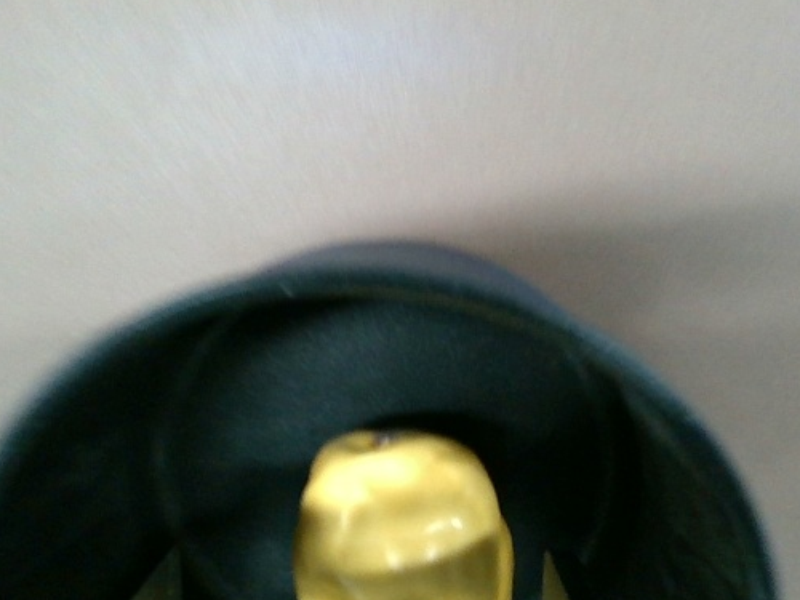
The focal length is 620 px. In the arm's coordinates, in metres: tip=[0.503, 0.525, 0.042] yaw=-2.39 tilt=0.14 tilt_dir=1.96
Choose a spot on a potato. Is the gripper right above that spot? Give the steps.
Potato: at (407, 572)
Going straight down, the gripper lands at: (368, 565)
Offset right in the picture ≈ 0.011 m
Offset up in the picture ≈ 0.002 m
Picture right, in the arm's axes = (cos(yaw), sin(yaw)) = (cos(-2.39), sin(-2.39)) = (-0.731, -0.683)
Picture up, in the arm's axes = (-sin(yaw), cos(yaw)) = (0.683, -0.731)
Move = offset right × picture right + offset up × picture up = 0.011 × (-0.731, -0.683) + 0.002 × (0.683, -0.731) = (-0.007, -0.009) m
New position = tip + move = (0.503, 0.525) + (-0.007, -0.009) = (0.496, 0.516) m
Length of the move = √((-0.007)² + (-0.009)²) = 0.011 m
Lined up (within 0.02 m)? 0.011 < 0.02, so yes
